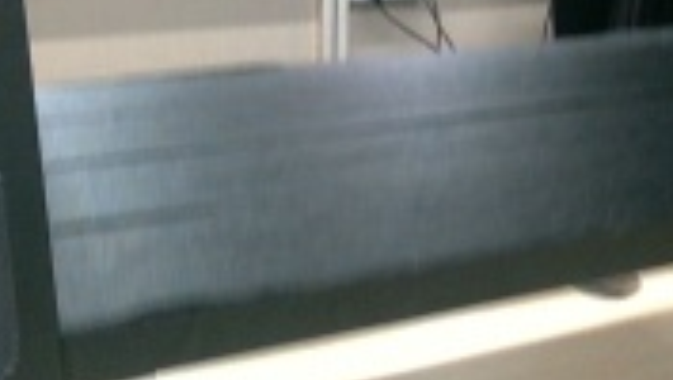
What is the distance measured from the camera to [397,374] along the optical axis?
42.8 cm

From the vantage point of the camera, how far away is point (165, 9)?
1.453 metres

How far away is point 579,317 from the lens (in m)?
0.485

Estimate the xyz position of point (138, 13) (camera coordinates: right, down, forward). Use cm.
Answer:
(-35.1, -31.3, 143.4)

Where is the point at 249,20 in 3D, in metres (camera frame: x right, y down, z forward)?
(-0.165, -0.317, 1.530)

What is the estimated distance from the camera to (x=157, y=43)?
146.6 cm

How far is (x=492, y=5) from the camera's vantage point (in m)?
1.791

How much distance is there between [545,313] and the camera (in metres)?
0.488

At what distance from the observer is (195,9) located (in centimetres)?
147.6

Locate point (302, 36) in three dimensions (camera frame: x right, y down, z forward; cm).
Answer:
(-6.8, -29.8, 158.6)

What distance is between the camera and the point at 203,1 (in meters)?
1.478

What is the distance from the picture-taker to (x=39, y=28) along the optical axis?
4.491 ft
